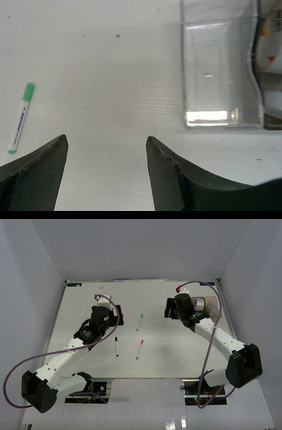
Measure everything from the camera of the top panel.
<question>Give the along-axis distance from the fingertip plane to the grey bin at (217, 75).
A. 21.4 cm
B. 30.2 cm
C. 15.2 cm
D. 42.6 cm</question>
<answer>C</answer>
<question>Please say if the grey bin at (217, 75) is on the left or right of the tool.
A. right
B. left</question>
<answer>A</answer>
